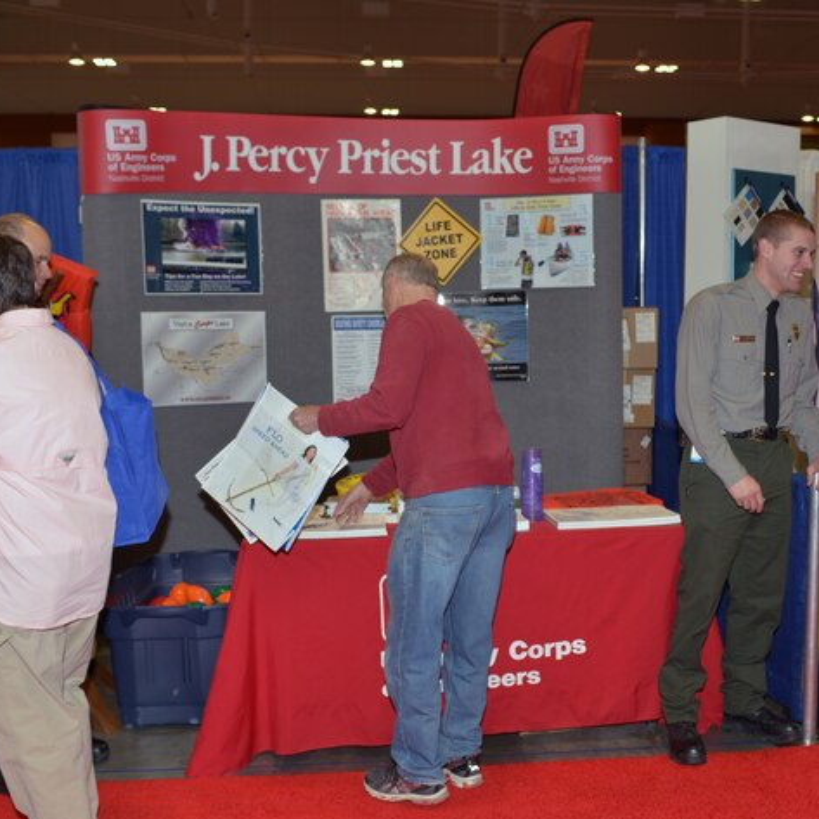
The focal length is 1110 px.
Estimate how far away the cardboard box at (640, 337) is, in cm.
580.1
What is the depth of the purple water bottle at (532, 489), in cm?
384.4
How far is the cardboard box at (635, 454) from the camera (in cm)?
585.5
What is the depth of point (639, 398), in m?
5.789
